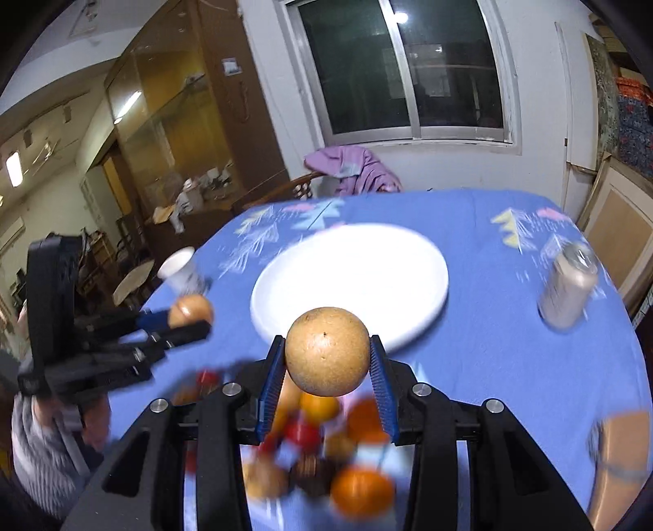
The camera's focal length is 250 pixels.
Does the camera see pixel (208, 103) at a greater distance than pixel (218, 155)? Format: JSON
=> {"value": false}
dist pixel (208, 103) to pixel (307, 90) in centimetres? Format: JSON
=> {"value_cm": 58.5}
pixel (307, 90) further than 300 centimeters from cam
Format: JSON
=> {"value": false}
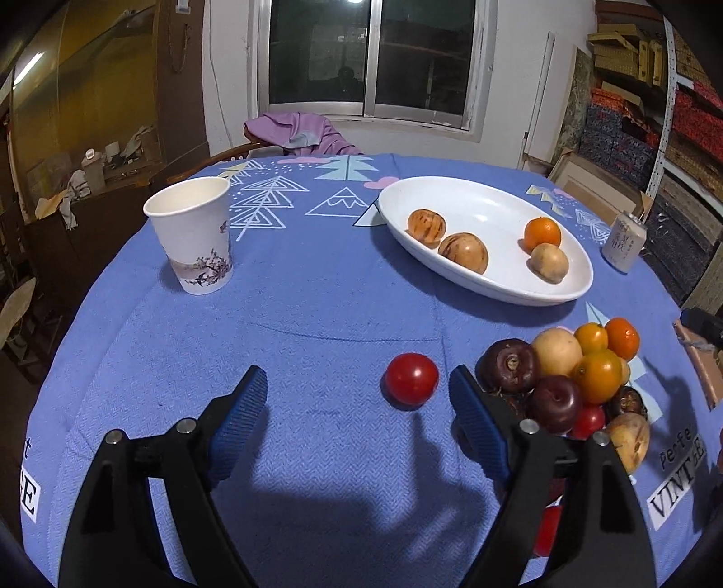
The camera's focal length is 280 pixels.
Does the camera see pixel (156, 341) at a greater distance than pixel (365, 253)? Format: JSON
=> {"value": false}
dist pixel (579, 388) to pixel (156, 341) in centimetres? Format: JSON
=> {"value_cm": 29.3}
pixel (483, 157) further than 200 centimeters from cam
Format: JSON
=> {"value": false}
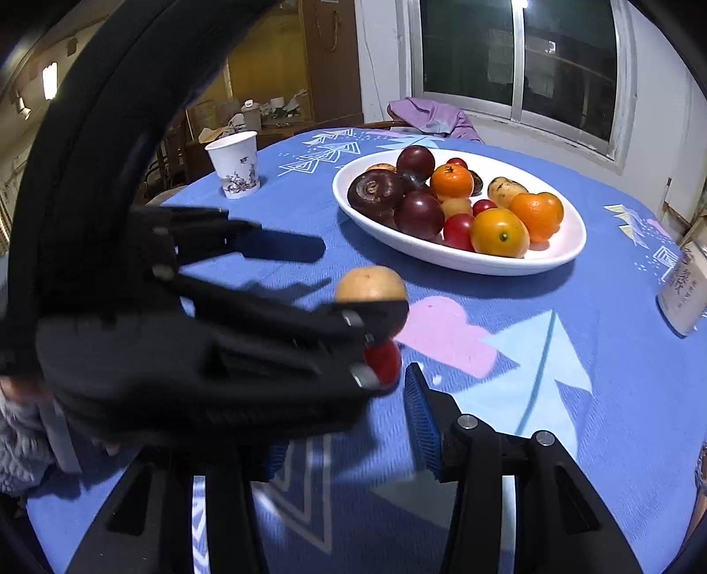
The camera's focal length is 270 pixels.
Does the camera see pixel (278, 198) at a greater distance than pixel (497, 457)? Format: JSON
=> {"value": true}
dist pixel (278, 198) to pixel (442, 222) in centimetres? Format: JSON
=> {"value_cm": 21.5}
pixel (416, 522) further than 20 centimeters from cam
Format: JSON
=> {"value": false}
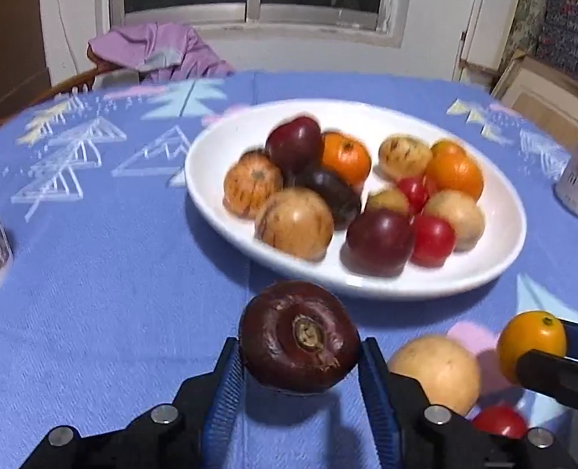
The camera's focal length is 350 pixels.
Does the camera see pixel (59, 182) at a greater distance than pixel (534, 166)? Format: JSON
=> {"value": false}
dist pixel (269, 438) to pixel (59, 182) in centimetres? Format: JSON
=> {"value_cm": 28.5}
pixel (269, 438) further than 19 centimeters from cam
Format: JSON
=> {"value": false}
